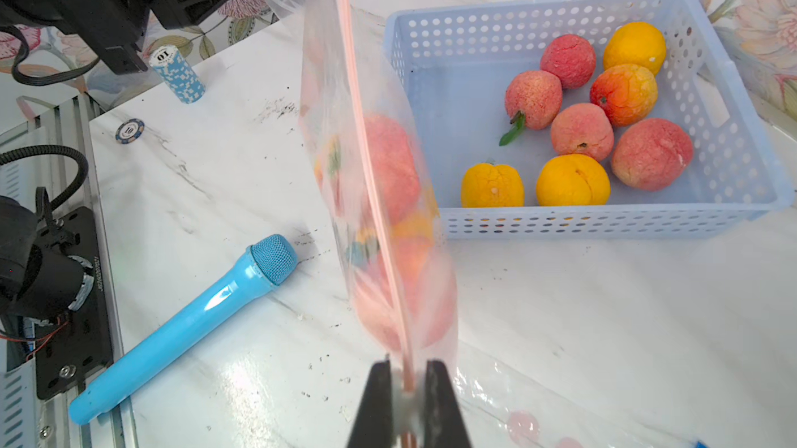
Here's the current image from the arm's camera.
Q: Does the blue perforated basket at <608, 223> lie on the left-hand or right-hand side of the gripper? Return JSON.
A: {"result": "right"}
Q: How far does the TCP still need to travel forward to reach the level of the blue perforated basket at <608, 223> in centimeters? Return JSON.
A: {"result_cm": 22}
